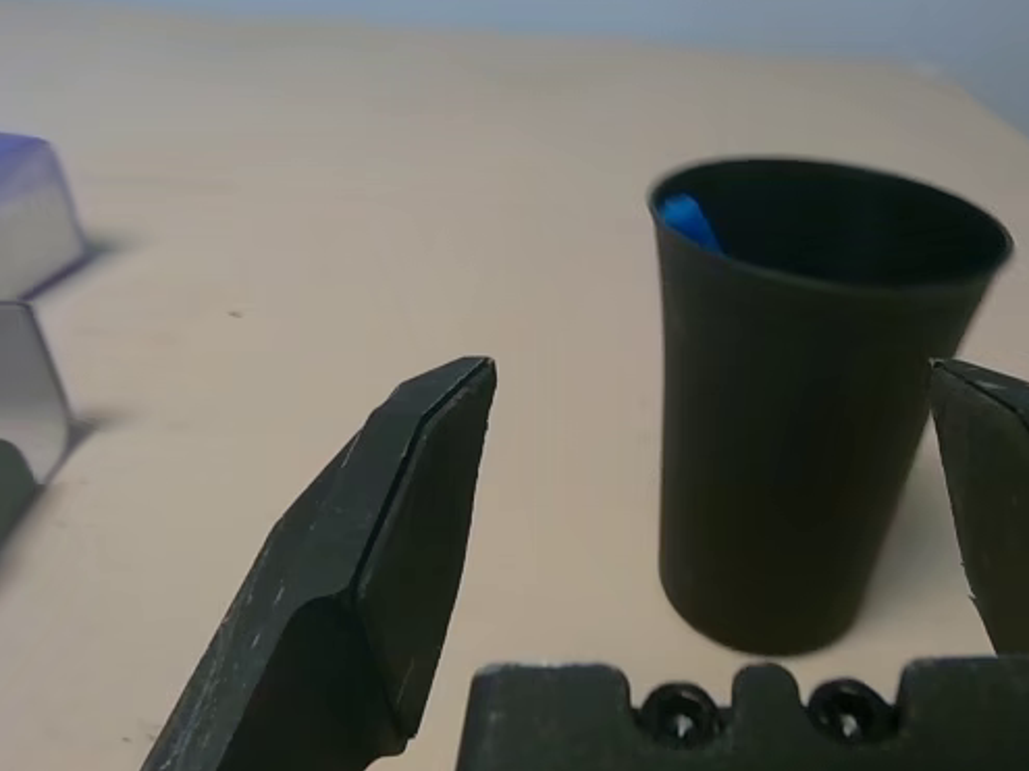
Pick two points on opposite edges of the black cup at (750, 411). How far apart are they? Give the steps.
Actual size ≈ 12.7 cm
Edge pixels: (670, 600), (855, 166)
Apparent size = sqrt((855 - 670)^2 + (600 - 166)^2) = 472 px
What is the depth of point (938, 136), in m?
0.709
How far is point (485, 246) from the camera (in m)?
0.433
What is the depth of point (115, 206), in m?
0.451
